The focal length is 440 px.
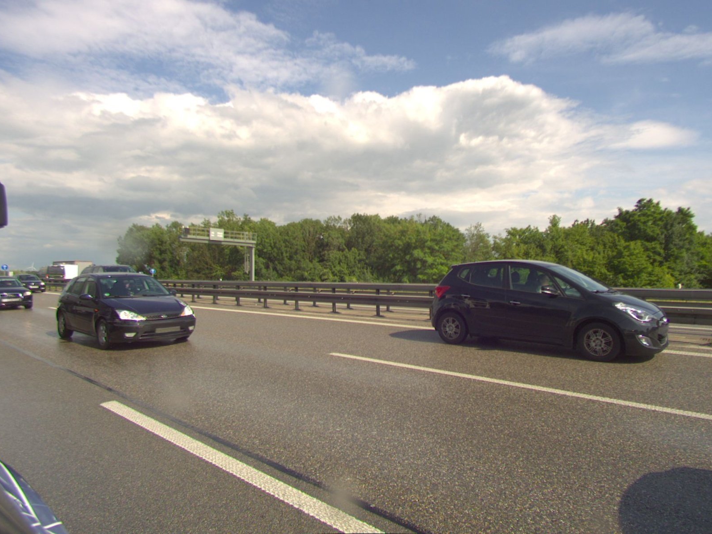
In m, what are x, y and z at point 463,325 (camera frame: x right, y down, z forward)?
(2.04, 1.08, 8.33)

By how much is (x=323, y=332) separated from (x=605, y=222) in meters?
55.3

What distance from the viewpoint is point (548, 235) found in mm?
54131

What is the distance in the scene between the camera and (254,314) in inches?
602

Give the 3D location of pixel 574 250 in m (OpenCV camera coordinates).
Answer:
(24.50, -1.76, 49.13)

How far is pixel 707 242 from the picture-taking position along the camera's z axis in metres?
57.1

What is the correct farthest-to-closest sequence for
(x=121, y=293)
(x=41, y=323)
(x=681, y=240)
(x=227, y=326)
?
(x=681, y=240) → (x=41, y=323) → (x=227, y=326) → (x=121, y=293)

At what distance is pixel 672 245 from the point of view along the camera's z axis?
4856cm

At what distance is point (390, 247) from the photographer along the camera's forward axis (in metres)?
54.4

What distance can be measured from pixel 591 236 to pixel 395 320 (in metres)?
49.9

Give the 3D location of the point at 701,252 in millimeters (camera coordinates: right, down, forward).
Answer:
(40031, -1649, 50196)

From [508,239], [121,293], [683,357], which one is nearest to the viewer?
[683,357]

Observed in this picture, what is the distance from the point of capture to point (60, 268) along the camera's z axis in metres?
55.3

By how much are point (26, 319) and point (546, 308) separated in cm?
1638

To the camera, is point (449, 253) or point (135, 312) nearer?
point (135, 312)

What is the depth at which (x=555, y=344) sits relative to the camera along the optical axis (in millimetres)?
7141

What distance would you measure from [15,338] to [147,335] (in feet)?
14.5

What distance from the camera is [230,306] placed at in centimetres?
1972

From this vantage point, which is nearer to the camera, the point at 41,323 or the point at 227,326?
the point at 227,326

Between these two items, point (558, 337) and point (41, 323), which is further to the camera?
point (41, 323)

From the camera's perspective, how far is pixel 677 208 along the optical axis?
1997 inches

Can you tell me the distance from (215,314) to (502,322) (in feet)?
34.8

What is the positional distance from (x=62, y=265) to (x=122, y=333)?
69.5 m
